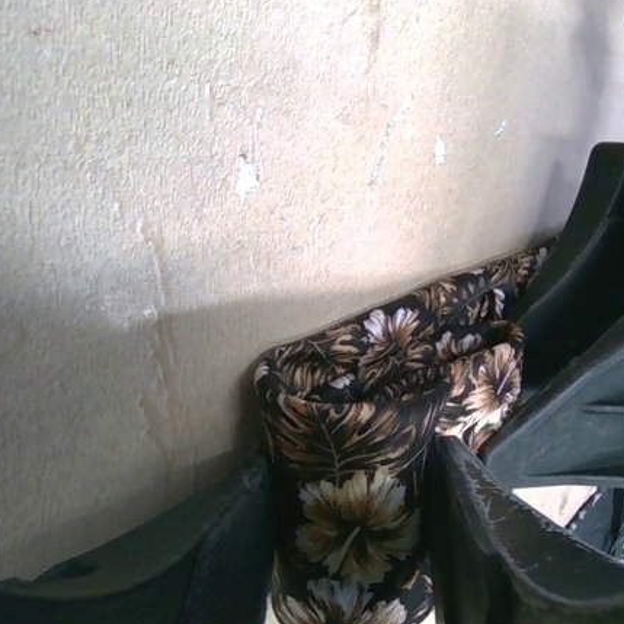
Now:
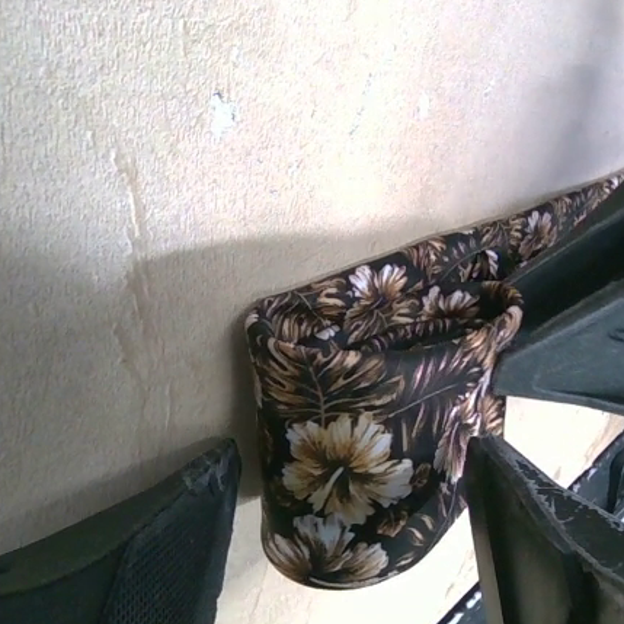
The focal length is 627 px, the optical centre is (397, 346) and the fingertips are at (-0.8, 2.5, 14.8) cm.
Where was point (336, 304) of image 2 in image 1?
[350, 351]
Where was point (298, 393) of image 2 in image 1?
[311, 451]
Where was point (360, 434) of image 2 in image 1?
[376, 490]
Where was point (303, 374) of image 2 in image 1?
[315, 432]
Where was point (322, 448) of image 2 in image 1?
[337, 508]
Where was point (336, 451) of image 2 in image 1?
[353, 510]
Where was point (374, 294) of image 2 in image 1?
[388, 339]
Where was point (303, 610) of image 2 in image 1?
out of view
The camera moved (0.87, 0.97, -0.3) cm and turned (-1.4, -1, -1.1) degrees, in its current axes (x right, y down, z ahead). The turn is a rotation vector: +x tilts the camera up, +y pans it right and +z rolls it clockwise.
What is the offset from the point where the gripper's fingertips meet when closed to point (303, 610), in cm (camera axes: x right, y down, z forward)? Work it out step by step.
Same point in image 1: out of view, so can't triangulate
Depth ~ 20.2 cm
Right of the camera = (x - centre x) * depth / focal length = (303 - 397) * 20.2 / 627 = -3.0 cm
Down from the camera = (y - centre y) * depth / focal length = (610 - 346) * 20.2 / 627 = 8.5 cm
Offset = (right, down, depth) - fingertips = (-3.0, 8.5, 20.2) - (-0.8, 2.5, 14.8) = (-2.2, 6.0, 5.4) cm
Would closing now pinch that exact spot? no
